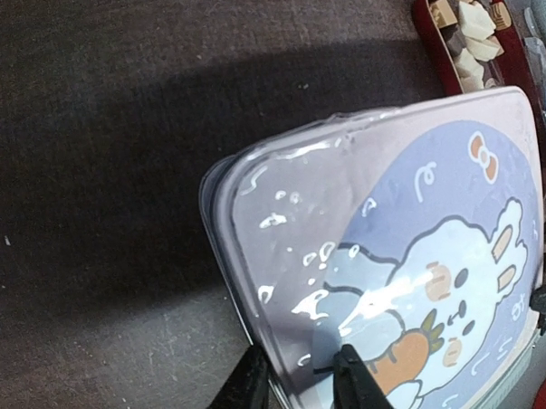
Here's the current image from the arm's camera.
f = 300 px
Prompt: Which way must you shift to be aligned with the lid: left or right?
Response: right

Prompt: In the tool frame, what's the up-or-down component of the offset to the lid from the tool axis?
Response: up 1.6 inches

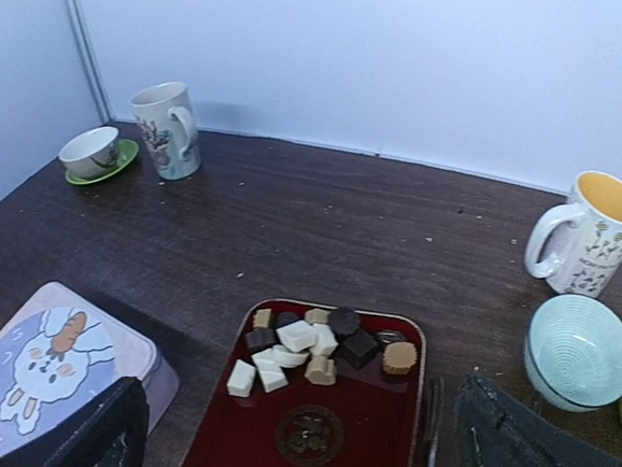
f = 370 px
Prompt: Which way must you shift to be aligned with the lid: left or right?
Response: left

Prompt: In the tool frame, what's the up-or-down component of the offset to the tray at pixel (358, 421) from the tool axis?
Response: down 7.0 inches

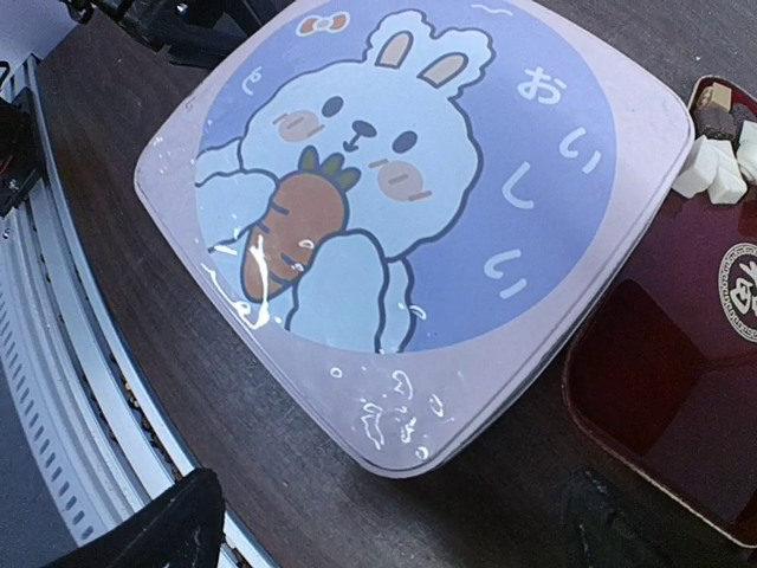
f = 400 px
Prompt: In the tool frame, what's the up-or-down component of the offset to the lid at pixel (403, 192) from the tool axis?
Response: up 2.5 inches

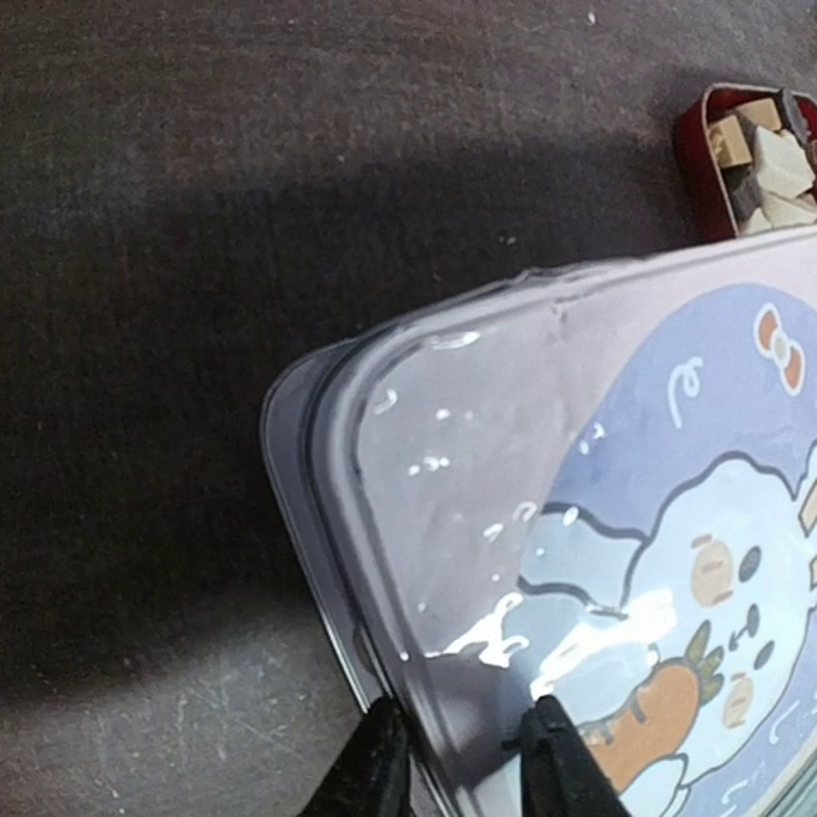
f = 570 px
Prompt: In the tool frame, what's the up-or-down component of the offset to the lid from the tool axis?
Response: up 1.5 inches

